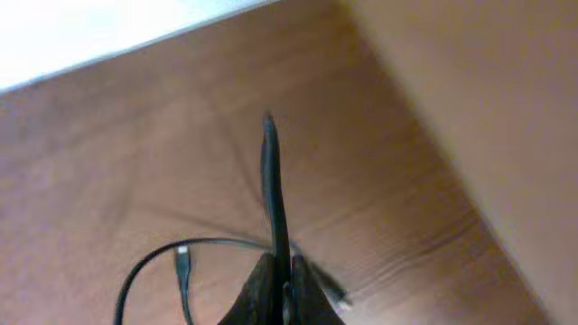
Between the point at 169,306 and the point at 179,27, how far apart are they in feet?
1.201

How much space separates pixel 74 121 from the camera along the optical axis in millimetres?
378

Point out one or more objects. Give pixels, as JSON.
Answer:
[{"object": "separated cable", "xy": [272, 181]}]

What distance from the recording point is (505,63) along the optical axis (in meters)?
0.279

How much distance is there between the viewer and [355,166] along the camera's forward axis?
1.261 feet

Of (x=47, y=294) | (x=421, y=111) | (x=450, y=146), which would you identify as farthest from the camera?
(x=421, y=111)

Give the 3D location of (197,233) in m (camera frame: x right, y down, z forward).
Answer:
(-0.104, 0.084, 0.343)

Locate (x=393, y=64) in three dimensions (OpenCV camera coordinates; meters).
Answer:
(0.156, -0.142, 0.426)

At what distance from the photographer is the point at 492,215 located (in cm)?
36.1

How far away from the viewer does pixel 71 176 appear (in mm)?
355

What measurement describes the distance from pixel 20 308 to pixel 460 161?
1.749ft

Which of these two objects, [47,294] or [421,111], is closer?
[47,294]

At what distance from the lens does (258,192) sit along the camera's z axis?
36.5 centimetres

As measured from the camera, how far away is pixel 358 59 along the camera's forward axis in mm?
443

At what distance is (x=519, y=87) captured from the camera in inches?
10.85

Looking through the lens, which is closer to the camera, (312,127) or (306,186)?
(306,186)

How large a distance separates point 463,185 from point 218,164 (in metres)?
0.321

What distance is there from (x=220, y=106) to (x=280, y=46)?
133mm
